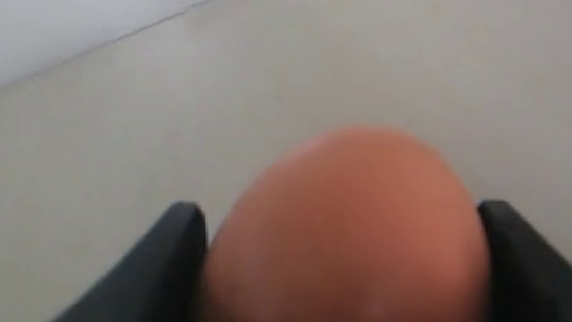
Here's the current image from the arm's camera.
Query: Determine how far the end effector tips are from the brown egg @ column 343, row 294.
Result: About 0.03 meters
